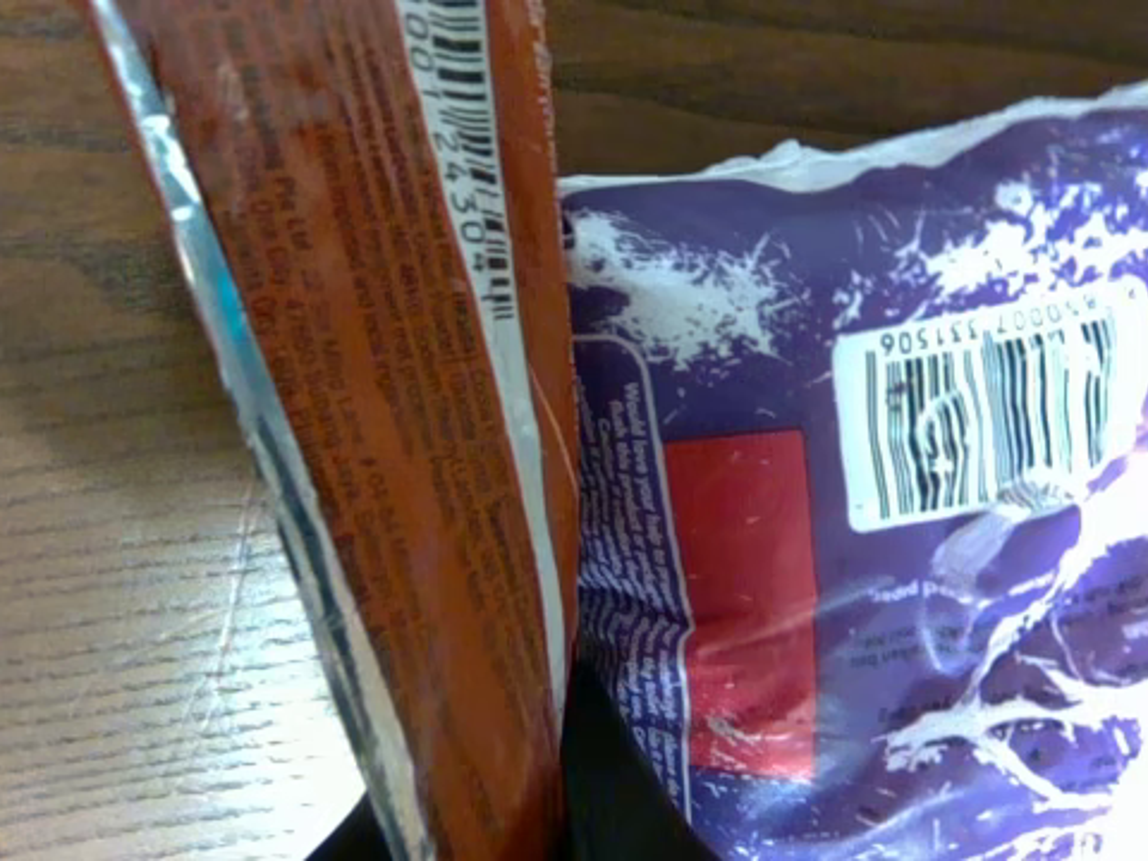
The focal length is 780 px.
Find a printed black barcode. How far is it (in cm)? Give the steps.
Position in the image: (991, 391)
Endpoints: (988, 312), (1010, 500)
Size in the image = √((1010 - 988)² + (500 - 312)²) = 189 px
Actual size ≈ 2.4 cm
Depth = focal length · actual size / size in the image = 780 · 2.4 / 189 = 9.9 cm
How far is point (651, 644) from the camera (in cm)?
9.2
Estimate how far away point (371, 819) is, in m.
0.059
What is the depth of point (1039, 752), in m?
0.109
